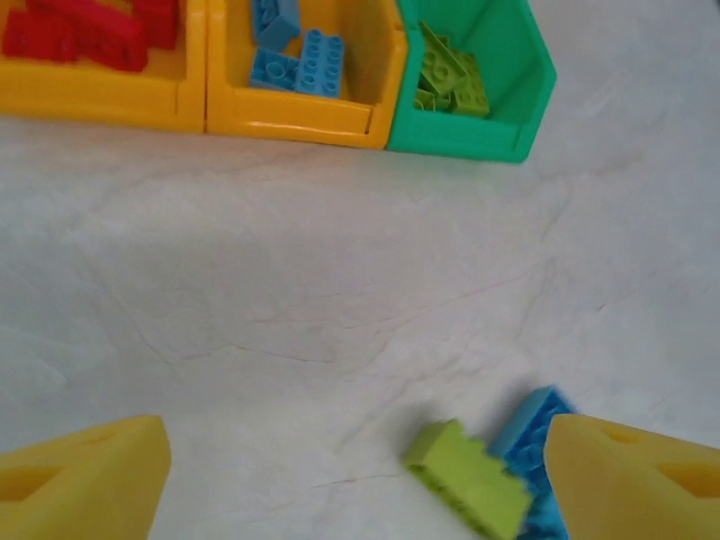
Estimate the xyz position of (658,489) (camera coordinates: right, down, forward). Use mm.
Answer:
(43, 30, 61)

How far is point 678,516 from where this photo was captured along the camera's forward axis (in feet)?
0.187

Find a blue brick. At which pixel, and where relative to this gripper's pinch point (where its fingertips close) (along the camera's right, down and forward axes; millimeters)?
(529,432), offset (109, 65, 181)

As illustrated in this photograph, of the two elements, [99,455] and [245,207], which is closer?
[99,455]

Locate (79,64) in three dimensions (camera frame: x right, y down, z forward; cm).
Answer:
(-17.7, -13.4, 28.2)

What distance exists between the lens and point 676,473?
70 millimetres

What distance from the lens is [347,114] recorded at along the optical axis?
0.955 ft

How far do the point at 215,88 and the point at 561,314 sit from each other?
11.51 inches

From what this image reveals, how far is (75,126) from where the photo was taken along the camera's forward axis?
10.77 inches

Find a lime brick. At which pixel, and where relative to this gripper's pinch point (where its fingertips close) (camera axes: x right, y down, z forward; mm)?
(467, 483), offset (60, 78, 143)

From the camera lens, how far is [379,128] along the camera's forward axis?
11.81 inches

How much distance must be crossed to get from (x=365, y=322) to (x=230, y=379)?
0.090 metres

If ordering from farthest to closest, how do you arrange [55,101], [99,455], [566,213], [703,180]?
[703,180] → [566,213] → [55,101] → [99,455]

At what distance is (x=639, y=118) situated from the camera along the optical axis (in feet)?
1.565

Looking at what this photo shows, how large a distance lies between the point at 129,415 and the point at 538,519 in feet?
0.761

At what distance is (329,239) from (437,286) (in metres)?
0.084

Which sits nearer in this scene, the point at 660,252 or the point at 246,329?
the point at 246,329

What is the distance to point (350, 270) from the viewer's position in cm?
29.7

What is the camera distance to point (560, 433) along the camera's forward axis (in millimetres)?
87
